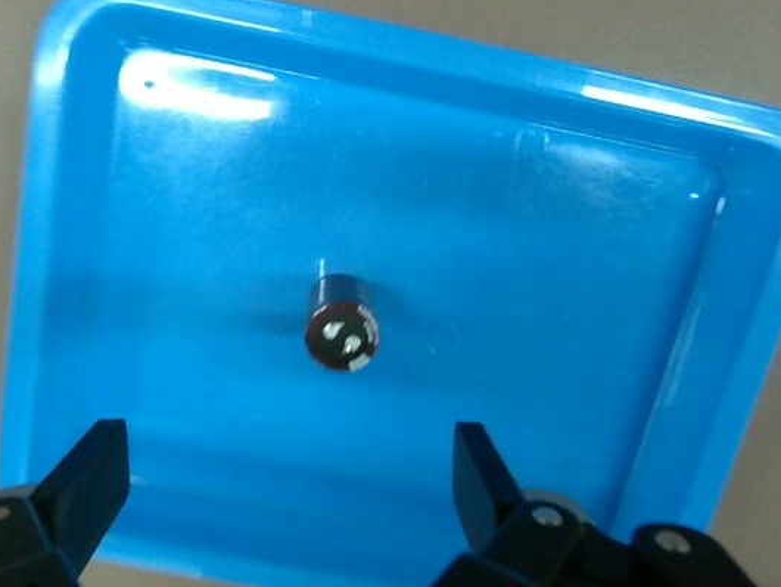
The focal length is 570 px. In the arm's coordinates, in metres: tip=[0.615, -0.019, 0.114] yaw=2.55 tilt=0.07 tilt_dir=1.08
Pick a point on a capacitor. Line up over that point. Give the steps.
Capacitor: pixel (342, 332)
Spot straight below the gripper: (303, 330)
Gap right in the image ≈ 0.018 m
Gap up in the image ≈ 0.014 m
Image right, in the arm's axes = (cos(yaw), sin(yaw)) = (cos(2.55), sin(2.55)) = (-0.830, 0.558)
Image up, in the arm's axes = (-sin(yaw), cos(yaw)) = (-0.558, -0.830)
Move = gap right × image right + gap up × image up = 0.018 × (-0.830, 0.558) + 0.014 × (-0.558, -0.830) = (-0.023, -0.002) m
New position = tip + move = (0.615, -0.019) + (-0.023, -0.002) = (0.592, -0.021) m
Distance to move = √((-0.023)² + (-0.002)²) = 0.023 m
Lined up to begin with (within 0.02 m)? 0.023 ≥ 0.02, so no
